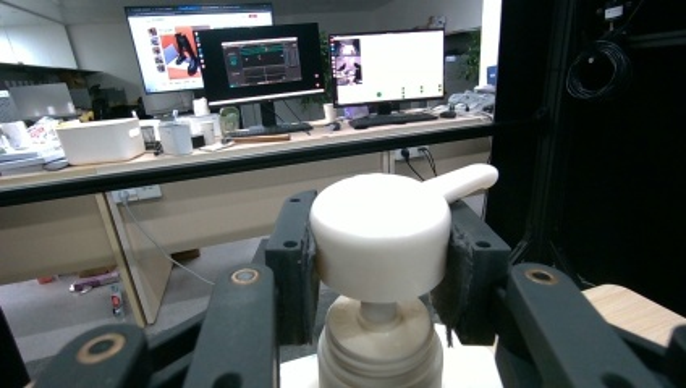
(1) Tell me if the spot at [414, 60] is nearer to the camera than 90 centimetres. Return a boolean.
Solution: False
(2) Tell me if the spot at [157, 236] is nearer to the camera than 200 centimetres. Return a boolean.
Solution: True
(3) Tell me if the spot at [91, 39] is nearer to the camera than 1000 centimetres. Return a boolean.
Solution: True
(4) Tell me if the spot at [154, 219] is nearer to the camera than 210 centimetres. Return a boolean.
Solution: True
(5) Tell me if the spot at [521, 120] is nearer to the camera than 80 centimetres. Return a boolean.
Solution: False
